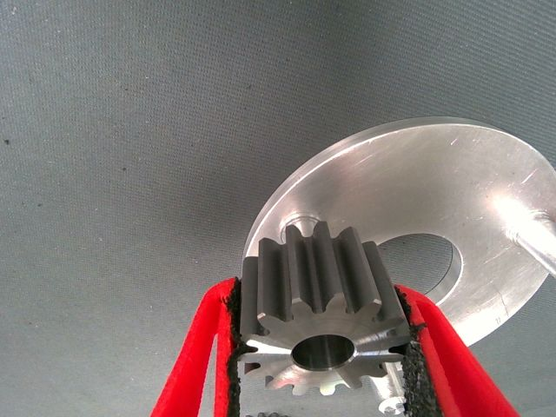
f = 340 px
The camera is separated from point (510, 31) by 100 mm.
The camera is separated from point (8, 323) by 143 mm.
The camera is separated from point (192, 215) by 122 mm.
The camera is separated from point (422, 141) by 108 mm.
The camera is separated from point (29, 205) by 114 mm.
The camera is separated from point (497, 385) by 213 mm.
